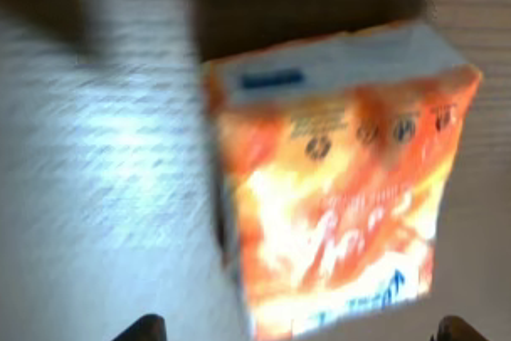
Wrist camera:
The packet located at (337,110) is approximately 4.7 centimetres in width.
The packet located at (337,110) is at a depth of 9.8 centimetres.
